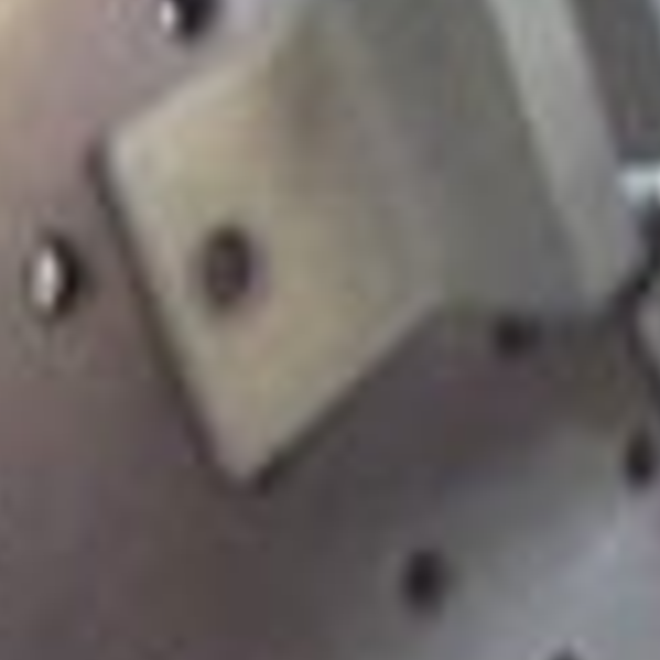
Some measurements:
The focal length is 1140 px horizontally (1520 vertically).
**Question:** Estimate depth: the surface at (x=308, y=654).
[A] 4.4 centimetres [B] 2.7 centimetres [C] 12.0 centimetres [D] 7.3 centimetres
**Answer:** C

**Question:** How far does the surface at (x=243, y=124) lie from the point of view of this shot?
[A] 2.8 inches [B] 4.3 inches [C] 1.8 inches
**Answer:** B

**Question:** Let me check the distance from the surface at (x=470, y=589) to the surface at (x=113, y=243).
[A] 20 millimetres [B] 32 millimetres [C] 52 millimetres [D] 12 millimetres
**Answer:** C

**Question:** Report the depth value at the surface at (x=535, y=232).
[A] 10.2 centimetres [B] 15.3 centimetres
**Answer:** A

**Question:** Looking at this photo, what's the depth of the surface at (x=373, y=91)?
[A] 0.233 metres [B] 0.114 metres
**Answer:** B

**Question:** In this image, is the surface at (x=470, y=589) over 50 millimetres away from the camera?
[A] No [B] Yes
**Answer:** B

